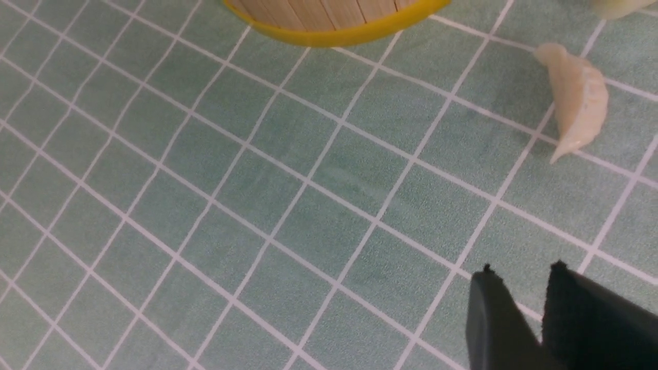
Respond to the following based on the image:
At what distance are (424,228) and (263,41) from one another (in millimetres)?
167

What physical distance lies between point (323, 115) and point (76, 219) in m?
0.188

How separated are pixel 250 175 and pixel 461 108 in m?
0.131

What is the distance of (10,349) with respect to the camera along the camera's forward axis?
31.2cm

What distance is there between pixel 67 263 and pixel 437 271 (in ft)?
0.804

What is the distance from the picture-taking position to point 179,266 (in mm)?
287

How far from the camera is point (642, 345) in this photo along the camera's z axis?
0.081 meters

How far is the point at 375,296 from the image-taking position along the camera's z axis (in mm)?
245

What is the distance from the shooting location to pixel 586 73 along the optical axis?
8.58 inches

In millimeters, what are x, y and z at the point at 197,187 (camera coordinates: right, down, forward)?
(-90, -4, 298)

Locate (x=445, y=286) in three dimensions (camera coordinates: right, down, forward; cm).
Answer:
(5.4, 4.7, 23.5)

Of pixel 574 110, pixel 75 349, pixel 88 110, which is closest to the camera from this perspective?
pixel 574 110

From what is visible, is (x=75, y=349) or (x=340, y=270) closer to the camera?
(x=340, y=270)

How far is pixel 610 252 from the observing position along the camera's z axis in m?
0.216

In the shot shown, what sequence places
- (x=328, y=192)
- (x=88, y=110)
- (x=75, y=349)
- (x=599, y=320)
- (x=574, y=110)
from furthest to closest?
(x=88, y=110) → (x=75, y=349) → (x=328, y=192) → (x=574, y=110) → (x=599, y=320)

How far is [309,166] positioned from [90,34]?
0.227 metres

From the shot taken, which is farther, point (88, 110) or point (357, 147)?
point (88, 110)

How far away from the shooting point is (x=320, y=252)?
261mm

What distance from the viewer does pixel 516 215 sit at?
0.233 metres

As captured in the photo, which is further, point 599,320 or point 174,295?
point 174,295

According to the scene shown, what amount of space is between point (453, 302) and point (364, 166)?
0.088m

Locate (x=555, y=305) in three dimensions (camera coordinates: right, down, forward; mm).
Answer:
(47, 24, 102)

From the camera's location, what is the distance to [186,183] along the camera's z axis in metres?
0.301
